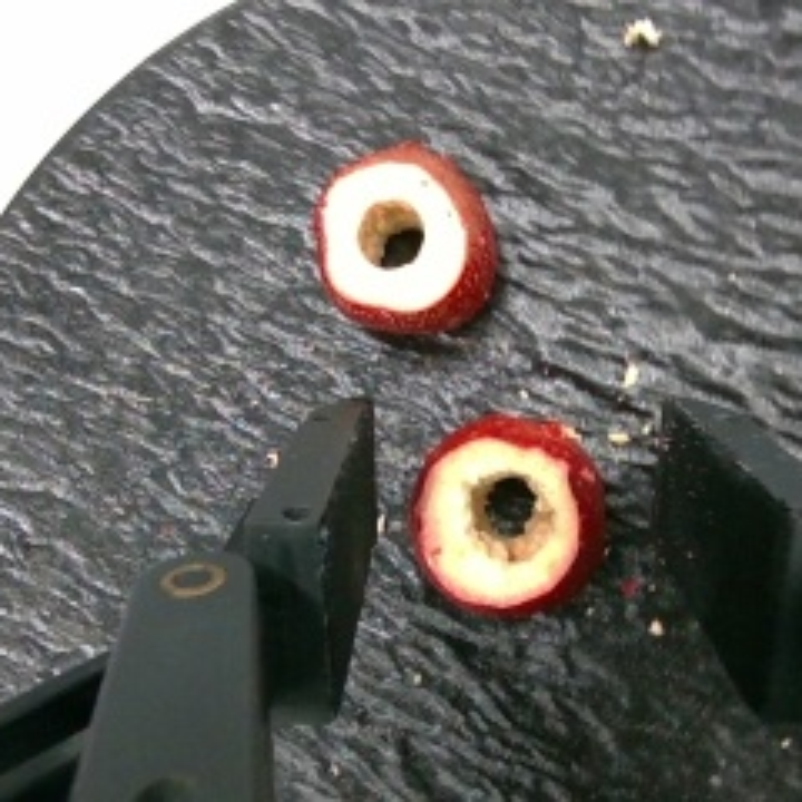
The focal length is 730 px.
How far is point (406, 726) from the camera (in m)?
0.126
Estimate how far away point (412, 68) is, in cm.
12.9
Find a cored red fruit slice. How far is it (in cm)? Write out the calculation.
Position in the image: (509, 559)
Edges: (507, 419), (507, 613)
Apparent size = 613 − 419 = 194 px
Physical size ≈ 2.8 cm
Distance = focal length × physical size ÷ apparent size = 730 × 2.8 ÷ 194 = 10.5 cm
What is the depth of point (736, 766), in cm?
11.2
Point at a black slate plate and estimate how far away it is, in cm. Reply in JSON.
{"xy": [796, 235], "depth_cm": 11.4}
